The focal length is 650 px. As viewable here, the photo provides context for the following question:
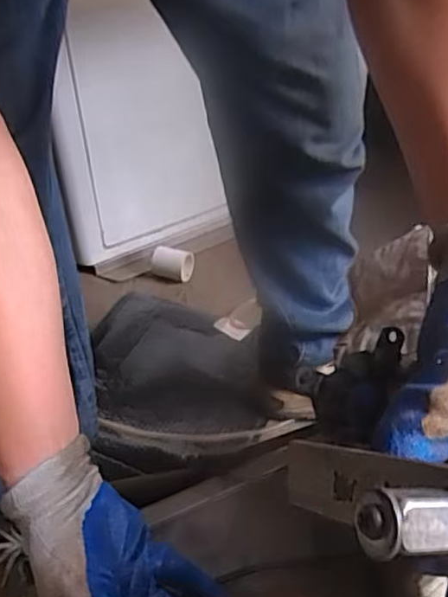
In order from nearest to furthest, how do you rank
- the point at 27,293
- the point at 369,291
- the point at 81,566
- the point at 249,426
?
the point at 81,566 < the point at 27,293 < the point at 369,291 < the point at 249,426

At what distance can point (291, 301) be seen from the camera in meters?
0.835

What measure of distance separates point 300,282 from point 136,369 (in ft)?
1.199

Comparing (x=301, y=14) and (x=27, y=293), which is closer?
(x=27, y=293)

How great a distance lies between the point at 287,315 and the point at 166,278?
0.436 m

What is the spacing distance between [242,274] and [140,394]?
1.123 ft

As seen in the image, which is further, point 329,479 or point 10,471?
point 10,471

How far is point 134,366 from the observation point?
1066mm

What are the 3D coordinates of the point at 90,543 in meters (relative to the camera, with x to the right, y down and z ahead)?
(-0.077, 0.142, 0.361)

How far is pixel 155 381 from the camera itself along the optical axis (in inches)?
40.90

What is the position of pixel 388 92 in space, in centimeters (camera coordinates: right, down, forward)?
(8.3, -10.3, 33.6)

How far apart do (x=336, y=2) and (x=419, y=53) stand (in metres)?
0.343

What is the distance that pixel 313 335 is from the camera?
86.1 centimetres

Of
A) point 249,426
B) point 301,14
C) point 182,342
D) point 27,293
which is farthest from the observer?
point 182,342

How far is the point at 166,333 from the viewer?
3.711 ft

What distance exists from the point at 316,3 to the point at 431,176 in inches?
14.22

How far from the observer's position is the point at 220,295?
1.207 meters

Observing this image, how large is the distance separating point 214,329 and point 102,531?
0.766 meters

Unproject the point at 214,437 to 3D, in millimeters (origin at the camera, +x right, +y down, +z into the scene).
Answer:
(-14, 206, 944)

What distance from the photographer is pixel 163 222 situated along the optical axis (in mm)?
1261

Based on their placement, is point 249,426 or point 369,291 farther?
point 249,426

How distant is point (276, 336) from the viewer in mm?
854

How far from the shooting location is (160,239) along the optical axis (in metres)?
1.286
